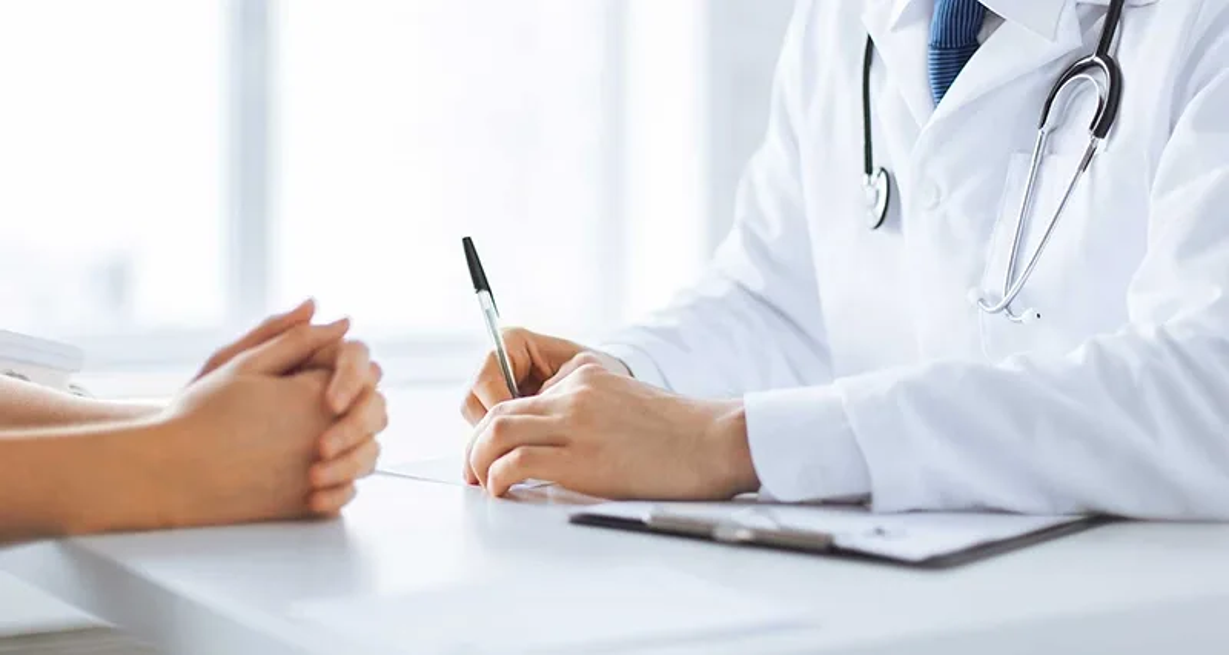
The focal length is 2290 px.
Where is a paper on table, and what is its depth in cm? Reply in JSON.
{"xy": [854, 526], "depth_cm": 130.4}
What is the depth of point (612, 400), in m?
1.457
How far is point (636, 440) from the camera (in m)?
1.435
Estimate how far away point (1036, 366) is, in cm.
141.4
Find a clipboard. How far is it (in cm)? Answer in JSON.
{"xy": [828, 540], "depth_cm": 122.3}
